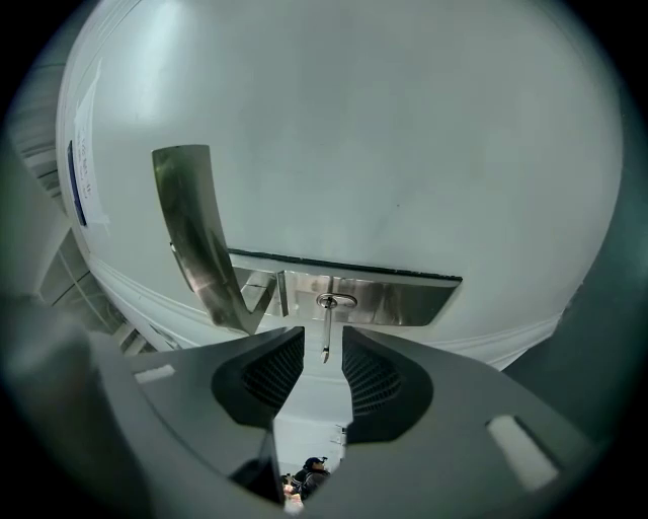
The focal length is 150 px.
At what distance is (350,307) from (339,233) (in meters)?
0.076

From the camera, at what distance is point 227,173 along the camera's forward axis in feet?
0.301

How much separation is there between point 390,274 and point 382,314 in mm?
46

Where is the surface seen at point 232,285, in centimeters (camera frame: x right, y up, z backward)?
(-6.4, -2.0, -9.5)

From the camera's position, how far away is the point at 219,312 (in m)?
0.098

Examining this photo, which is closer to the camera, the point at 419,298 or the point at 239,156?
the point at 239,156

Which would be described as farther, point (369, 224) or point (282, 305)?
point (282, 305)

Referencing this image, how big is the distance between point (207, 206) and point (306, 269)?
0.272 feet

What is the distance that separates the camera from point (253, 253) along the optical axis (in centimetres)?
12.6

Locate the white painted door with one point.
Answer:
[405, 152]

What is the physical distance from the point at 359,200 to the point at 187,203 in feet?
0.312

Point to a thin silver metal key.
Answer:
(325,329)

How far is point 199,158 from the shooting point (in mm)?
49

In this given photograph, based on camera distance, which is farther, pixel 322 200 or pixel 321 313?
pixel 321 313

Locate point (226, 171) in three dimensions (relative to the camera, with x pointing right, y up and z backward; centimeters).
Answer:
(-7.1, 6.1, -9.1)

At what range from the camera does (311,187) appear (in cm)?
9.4

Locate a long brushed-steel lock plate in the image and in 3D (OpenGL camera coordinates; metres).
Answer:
(396, 301), at (0.067, -0.041, -0.132)

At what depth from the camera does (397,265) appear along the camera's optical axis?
0.396ft

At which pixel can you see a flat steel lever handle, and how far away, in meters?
(197,238), 0.060 meters

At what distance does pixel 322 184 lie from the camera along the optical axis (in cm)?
9.3

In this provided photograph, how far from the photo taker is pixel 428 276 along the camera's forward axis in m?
0.125
